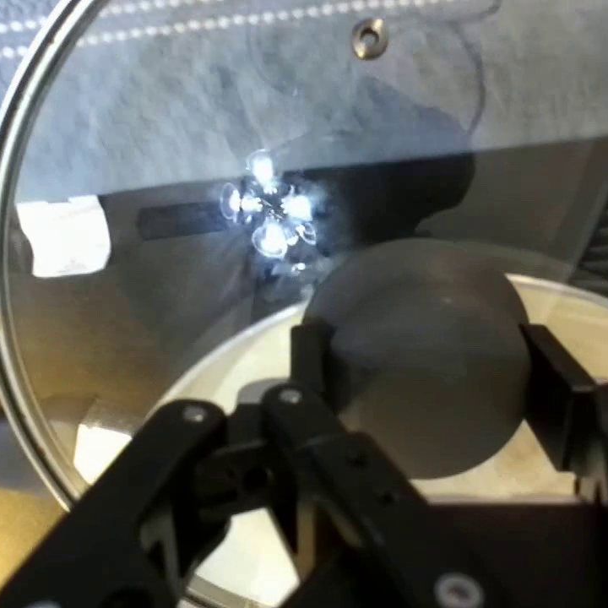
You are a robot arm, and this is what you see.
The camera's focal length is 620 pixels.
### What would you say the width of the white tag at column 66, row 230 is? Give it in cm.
about 3.5 cm

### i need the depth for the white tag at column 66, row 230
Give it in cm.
about 26.8 cm

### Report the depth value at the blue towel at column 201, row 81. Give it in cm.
about 24.0 cm

